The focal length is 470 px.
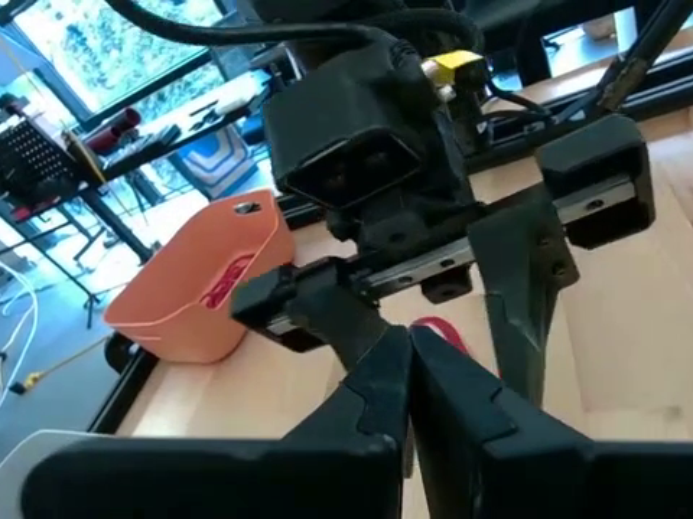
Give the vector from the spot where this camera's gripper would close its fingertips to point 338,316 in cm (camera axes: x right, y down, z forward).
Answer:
(-1.8, 0.2, 7.8)

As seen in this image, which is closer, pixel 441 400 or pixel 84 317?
pixel 441 400

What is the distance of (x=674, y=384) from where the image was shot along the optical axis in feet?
0.80

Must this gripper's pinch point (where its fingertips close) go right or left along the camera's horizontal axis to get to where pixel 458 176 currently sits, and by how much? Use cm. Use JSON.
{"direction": "right", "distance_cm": 3.0}

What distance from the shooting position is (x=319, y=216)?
22.95 inches

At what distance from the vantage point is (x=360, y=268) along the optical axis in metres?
0.20

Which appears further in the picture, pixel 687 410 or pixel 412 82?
pixel 687 410

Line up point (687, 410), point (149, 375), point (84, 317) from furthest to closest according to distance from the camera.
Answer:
point (84, 317) > point (149, 375) > point (687, 410)

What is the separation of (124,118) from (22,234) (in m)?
1.84

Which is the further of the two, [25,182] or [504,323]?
[25,182]

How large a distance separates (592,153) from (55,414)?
2797 mm

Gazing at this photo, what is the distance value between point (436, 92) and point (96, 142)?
8.156 feet

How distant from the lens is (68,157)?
82.77 inches

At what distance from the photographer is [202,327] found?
43.6 centimetres

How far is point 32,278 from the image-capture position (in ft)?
12.90

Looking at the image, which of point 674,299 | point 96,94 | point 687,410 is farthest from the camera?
point 96,94

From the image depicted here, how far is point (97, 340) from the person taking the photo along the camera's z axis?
2780 millimetres

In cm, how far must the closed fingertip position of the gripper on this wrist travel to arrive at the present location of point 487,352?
23.0

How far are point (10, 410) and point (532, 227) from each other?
3237 mm

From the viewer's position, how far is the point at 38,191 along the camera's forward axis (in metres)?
2.22

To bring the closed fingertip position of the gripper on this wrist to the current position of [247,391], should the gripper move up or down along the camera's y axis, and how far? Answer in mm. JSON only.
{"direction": "down", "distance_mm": 96}

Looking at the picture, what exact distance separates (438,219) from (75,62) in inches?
158.29

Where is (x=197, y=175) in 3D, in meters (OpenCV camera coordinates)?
(-1.077, -0.611, 3.443)

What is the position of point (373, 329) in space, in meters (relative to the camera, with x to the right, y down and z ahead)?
(0.011, 0.028, 0.189)

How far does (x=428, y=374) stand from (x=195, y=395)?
410 millimetres

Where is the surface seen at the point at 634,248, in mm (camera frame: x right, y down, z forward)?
(206, -8, 323)

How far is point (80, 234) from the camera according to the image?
13.116 feet
